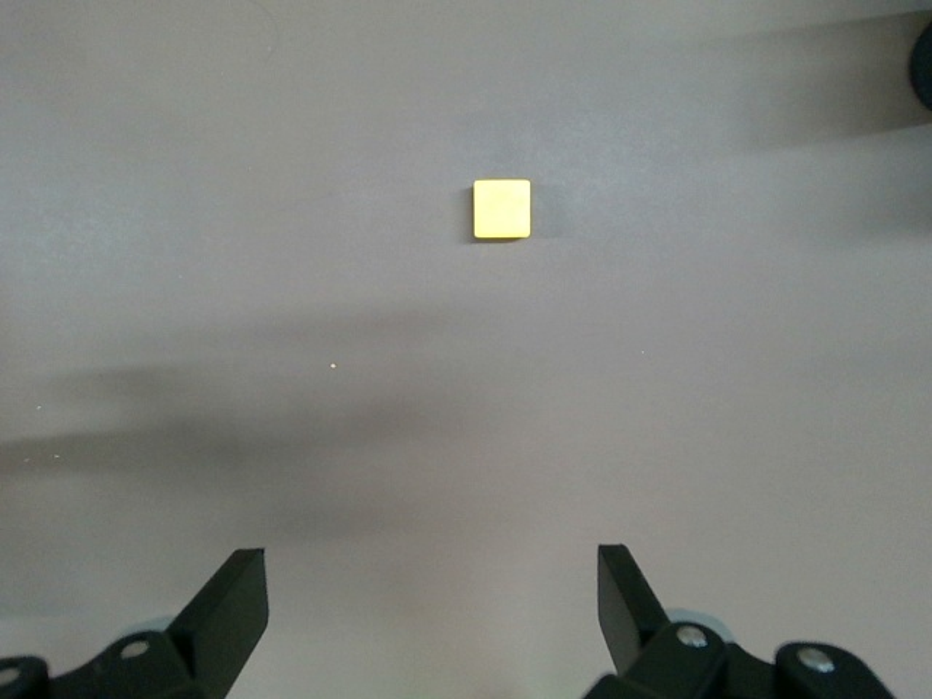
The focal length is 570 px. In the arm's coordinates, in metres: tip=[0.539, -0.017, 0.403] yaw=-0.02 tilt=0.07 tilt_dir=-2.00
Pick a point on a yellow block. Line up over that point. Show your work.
Yellow block: pixel (500, 200)
Spot straight below the gripper: (466, 337)
Error right in the image ≈ 0.031 m
Error up in the image ≈ 0.129 m
Image right, in the arm's axes = (cos(yaw), sin(yaw)) = (cos(-0.02), sin(-0.02)) = (1.000, -0.020)
Image up, in the arm's axes = (-sin(yaw), cos(yaw)) = (0.020, 1.000)
Move = error right * image right + error up * image up = 0.031 * (1.000, -0.020) + 0.129 * (0.020, 1.000) = (0.034, 0.128) m
Target = tip + move = (0.539, -0.017) + (0.034, 0.128) = (0.573, 0.111) m
Length of the move = sqrt(0.034^2 + 0.128^2) = 0.132 m
Lined up to begin with (within 0.02 m)? 0.132 >= 0.02, so no
